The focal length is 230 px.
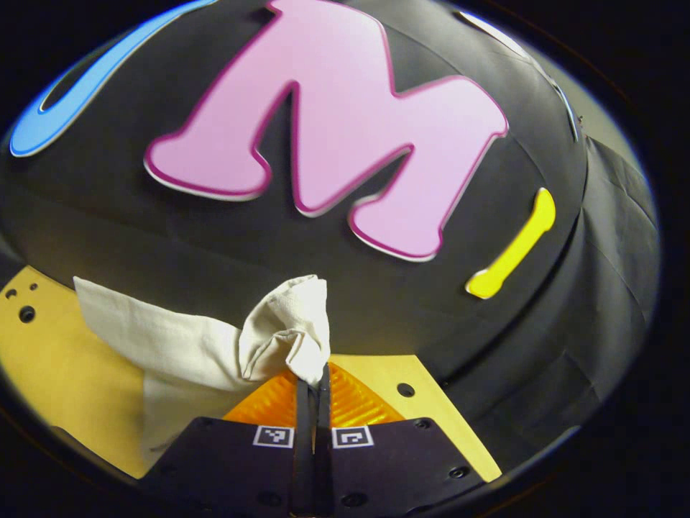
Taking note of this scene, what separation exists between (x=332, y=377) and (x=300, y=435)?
0.054 meters

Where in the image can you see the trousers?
(287,331)

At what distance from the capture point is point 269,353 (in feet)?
0.411

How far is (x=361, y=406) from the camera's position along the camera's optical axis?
0.086 metres

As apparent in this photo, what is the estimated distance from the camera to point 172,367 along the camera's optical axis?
0.432 feet

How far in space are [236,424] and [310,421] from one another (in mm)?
31

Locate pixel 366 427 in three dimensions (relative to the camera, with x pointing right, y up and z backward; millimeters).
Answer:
(11, -71, -63)

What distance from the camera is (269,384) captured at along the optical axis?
103mm

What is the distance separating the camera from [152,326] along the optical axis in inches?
5.20

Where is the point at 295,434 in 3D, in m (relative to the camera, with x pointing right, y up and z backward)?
(-0.015, -0.074, -0.060)

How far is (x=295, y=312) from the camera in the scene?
12.5cm

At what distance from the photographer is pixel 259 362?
0.416ft

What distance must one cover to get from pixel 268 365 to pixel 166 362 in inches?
4.02

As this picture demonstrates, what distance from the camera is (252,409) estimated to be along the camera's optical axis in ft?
0.249

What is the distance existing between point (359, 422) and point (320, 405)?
0.021 meters
